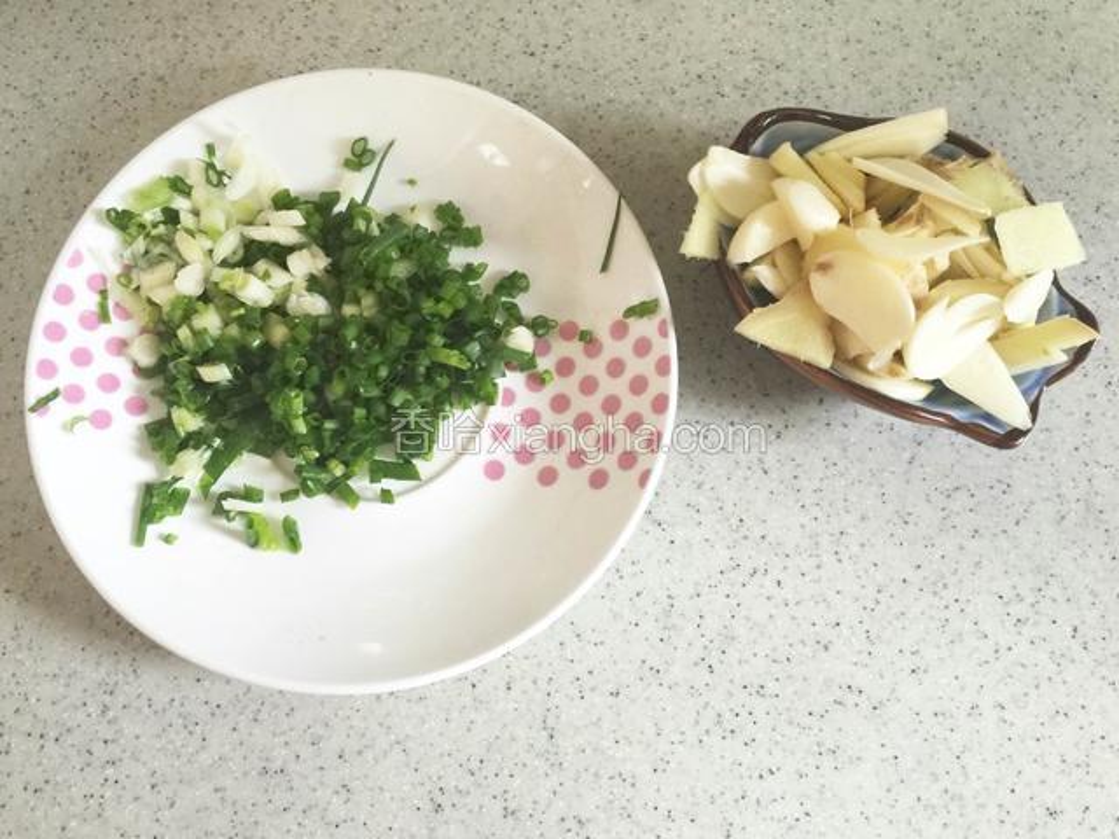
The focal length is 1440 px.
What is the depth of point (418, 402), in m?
0.44
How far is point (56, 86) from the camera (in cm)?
49.7
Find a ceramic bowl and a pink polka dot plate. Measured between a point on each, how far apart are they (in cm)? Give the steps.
Ceramic bowl: pixel (941, 395), depth ≈ 42.5 cm
Pink polka dot plate: pixel (488, 464), depth ≈ 45.6 cm
Offset in the image plane ≈ 13.7 cm
Depth offset = 45.6 − 42.5 = 3.1 cm
Total distance = √(offset in the image plane² + depth offset²) = √(13.7² + 3.1²) = 14.0 cm
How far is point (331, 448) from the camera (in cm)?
44.1
